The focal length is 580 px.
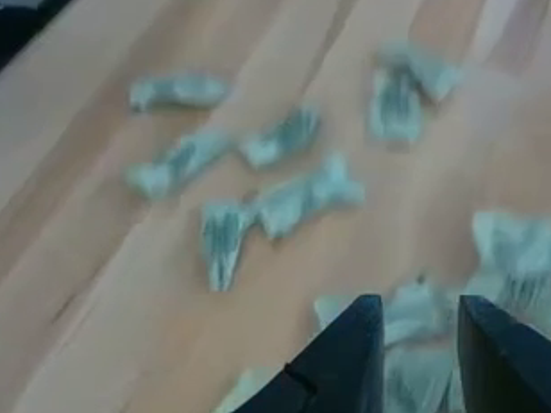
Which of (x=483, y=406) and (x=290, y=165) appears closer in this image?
(x=483, y=406)

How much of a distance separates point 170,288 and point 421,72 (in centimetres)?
19.8

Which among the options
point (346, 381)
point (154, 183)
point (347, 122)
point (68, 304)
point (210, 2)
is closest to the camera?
point (346, 381)

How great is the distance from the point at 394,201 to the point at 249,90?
12.1 cm

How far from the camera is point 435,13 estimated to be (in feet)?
1.310

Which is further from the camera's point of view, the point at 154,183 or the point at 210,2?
the point at 210,2

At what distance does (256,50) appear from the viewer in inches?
15.44

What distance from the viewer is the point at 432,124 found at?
340mm

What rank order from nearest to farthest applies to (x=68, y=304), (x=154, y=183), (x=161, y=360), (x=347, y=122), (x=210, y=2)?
(x=161, y=360)
(x=68, y=304)
(x=154, y=183)
(x=347, y=122)
(x=210, y=2)

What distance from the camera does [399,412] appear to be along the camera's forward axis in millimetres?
235

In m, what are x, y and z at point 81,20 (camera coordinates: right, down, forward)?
(-0.128, -0.126, 0.426)

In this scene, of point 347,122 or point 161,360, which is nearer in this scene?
point 161,360

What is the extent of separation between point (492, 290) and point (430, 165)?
0.283 ft

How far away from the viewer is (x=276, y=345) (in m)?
0.271

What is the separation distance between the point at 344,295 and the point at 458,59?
0.187m

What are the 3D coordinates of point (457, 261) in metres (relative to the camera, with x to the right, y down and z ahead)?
(0.092, 0.028, 0.284)

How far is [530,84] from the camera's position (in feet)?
1.152

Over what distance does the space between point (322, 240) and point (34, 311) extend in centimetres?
14.1

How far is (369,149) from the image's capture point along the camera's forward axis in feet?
1.095

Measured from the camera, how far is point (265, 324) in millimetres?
277

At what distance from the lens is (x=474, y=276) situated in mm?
274

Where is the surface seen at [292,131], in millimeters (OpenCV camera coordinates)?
(11, -43, 340)

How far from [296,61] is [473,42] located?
4.70 inches
